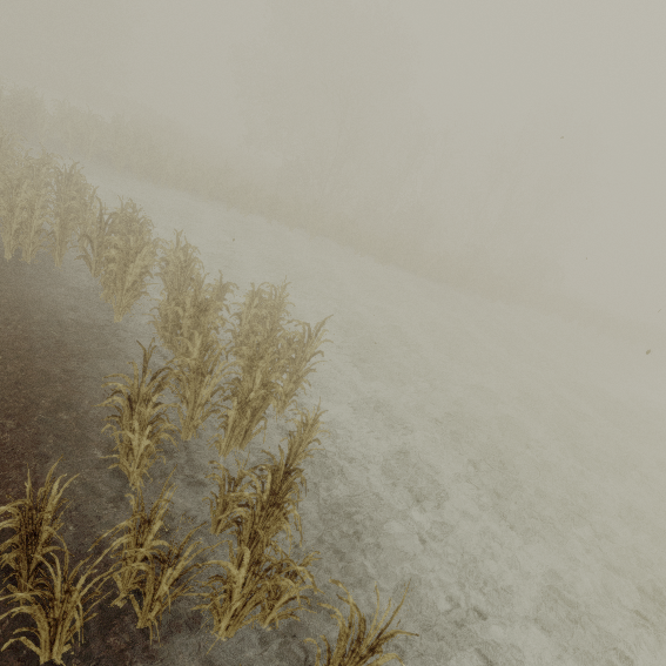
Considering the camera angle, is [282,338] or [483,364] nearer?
[282,338]

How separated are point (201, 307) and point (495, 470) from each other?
784cm

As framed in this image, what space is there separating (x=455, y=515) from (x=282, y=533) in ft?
12.0

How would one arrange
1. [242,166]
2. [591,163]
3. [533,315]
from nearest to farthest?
1. [533,315]
2. [242,166]
3. [591,163]

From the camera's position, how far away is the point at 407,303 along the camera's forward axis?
18848 mm

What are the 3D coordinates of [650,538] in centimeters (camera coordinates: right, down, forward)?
(794, 514, 939)

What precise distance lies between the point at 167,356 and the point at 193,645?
531 centimetres

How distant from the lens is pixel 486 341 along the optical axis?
18.4 m

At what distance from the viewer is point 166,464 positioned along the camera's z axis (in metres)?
5.79

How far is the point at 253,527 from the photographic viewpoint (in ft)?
14.9

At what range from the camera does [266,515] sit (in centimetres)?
436

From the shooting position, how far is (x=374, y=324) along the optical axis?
48.1 ft

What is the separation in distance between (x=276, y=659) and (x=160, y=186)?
2120 centimetres

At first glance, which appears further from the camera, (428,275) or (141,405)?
(428,275)

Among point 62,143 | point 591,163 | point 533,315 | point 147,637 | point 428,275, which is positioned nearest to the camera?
point 147,637

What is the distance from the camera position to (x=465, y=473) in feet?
28.3

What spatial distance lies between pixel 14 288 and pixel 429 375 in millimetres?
11215

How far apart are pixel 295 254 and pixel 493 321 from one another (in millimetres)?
12380

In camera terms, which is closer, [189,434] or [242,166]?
[189,434]

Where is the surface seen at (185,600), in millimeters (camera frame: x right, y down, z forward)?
(-1704, 3088, 4361)

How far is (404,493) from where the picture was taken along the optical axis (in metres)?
7.28
